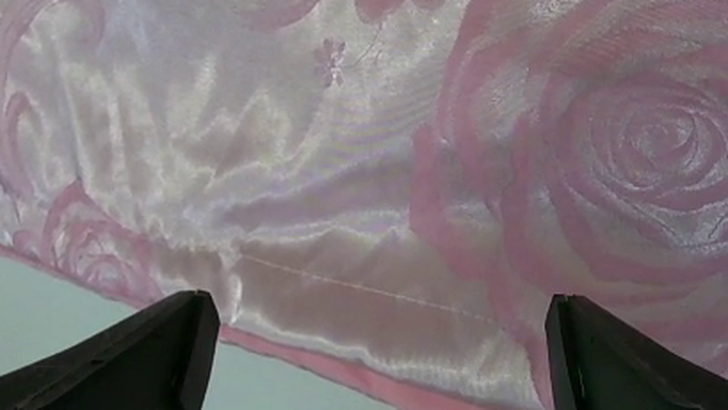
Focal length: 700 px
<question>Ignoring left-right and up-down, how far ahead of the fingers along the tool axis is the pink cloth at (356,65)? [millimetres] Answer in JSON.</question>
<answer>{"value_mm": 103}</answer>
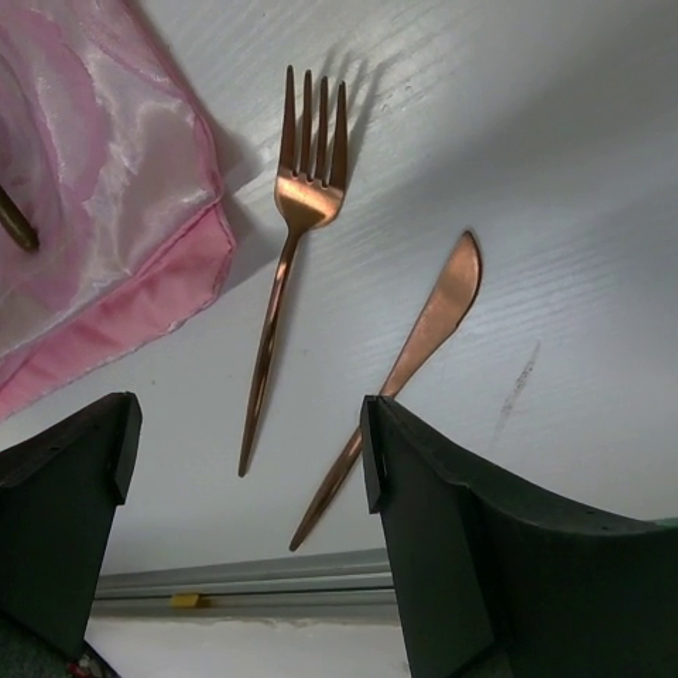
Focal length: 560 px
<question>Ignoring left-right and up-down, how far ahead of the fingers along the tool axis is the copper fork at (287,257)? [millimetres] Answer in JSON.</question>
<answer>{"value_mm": 84}</answer>
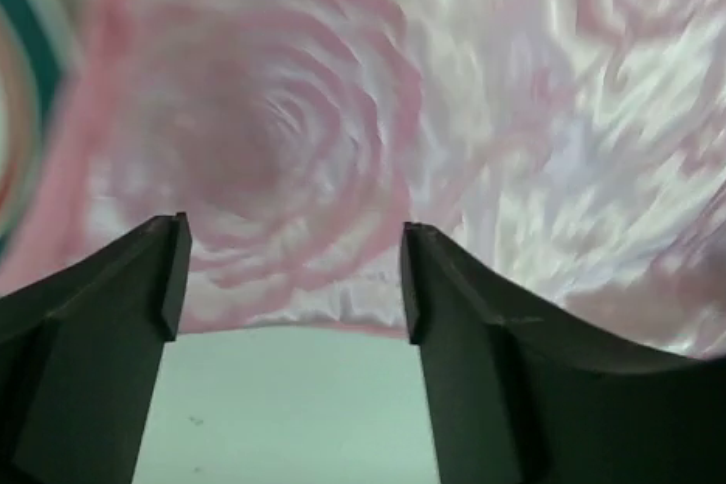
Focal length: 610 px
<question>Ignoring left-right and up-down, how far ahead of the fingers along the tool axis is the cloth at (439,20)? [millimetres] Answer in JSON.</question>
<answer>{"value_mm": 127}</answer>
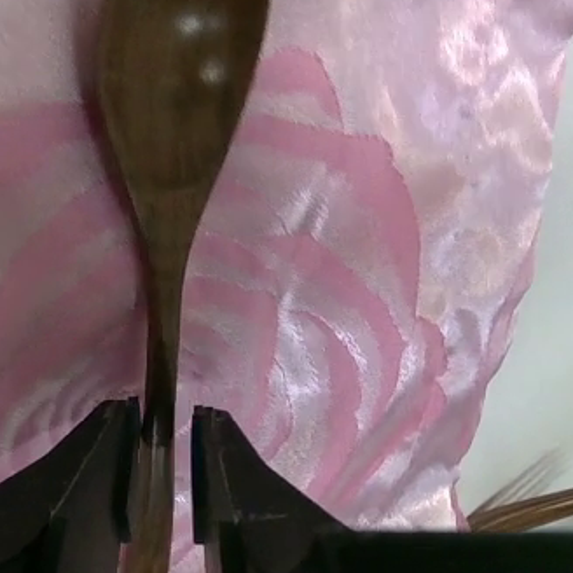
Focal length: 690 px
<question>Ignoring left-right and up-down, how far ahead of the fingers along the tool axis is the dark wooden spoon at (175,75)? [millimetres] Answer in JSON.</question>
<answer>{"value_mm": 24}</answer>
